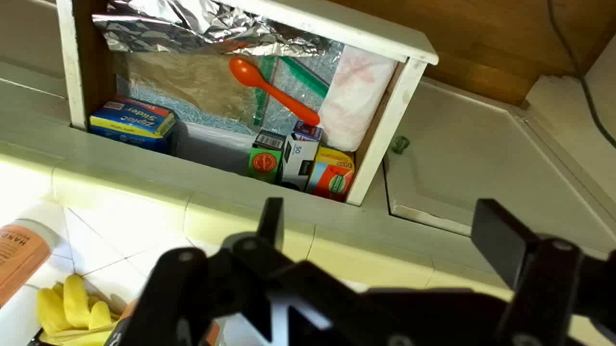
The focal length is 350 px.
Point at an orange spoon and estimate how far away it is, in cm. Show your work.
Position in the image: (284, 98)
Edges: (230, 60), (316, 126)
Span in pixels = √((316 - 230)² + (126 - 60)²) = 108 px
Physical span ≈ 15.7 cm
Distance = focal length × physical span / span in pixels = 350 × 15.7 / 108 = 50.9 cm
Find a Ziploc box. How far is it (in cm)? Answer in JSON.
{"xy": [132, 122], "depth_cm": 51.6}
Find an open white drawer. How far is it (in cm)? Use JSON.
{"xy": [332, 19], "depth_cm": 38.5}
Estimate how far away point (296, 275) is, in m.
0.093
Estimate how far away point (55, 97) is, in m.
0.542
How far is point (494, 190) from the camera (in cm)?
64.7
